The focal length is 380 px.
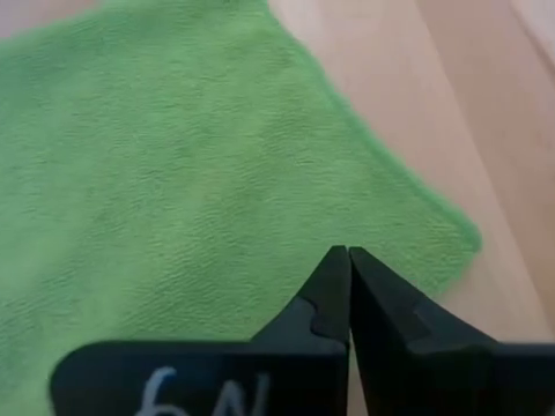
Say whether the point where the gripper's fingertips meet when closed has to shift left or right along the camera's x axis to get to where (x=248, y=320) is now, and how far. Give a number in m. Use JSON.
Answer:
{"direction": "left", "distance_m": 0.027}

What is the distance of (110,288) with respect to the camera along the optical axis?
12.6 cm

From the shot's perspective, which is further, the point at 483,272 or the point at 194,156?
the point at 194,156

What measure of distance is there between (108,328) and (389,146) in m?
0.12

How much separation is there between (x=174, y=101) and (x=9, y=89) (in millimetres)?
68

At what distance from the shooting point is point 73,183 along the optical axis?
14.4cm

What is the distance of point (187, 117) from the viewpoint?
0.15 metres

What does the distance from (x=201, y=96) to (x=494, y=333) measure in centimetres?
14.1

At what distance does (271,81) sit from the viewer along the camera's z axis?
16.3cm

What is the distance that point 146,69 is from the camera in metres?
0.17

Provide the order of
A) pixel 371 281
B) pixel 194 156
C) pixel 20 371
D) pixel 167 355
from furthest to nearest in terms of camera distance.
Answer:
pixel 194 156, pixel 20 371, pixel 371 281, pixel 167 355

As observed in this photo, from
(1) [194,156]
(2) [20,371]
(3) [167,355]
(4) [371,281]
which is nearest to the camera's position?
(3) [167,355]

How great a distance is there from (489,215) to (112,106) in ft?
0.51

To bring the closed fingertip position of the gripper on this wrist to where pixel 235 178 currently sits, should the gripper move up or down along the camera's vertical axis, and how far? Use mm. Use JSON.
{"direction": "up", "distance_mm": 29}

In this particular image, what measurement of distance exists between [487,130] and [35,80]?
7.52 inches

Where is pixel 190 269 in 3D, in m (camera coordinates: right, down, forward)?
(-0.029, 0.021, 0.127)

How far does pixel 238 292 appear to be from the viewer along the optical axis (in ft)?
0.41

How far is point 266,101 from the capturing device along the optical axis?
15.8 cm

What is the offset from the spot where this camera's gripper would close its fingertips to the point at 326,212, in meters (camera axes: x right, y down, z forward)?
(0.000, -0.017, 0.028)

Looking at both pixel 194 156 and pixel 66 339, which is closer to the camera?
pixel 66 339

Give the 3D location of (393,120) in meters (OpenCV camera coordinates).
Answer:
(0.049, -0.037, 0.154)

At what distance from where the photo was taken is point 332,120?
153mm

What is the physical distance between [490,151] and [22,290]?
0.580 ft

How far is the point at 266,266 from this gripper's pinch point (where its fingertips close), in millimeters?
30

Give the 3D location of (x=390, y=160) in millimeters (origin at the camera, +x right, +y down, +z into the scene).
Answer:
(44, -19, 143)

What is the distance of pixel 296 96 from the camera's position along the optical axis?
15.9 cm

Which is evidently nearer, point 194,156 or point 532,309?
point 532,309
